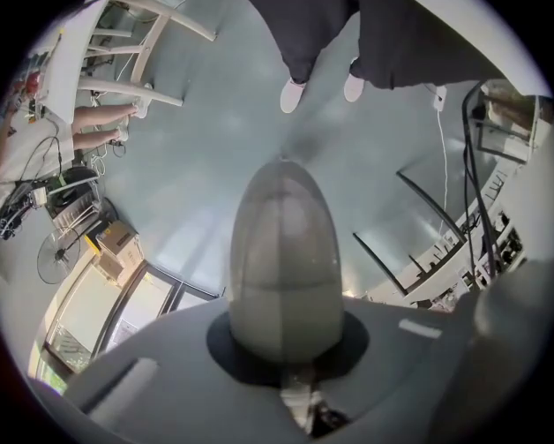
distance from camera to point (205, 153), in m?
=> 0.802 meters.
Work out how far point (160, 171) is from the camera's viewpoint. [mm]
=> 872 millimeters.
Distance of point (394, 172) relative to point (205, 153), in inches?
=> 55.5 inches.
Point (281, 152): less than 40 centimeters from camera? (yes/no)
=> No.
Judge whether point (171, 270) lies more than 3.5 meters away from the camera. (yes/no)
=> No.
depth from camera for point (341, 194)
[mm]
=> 949 millimeters.
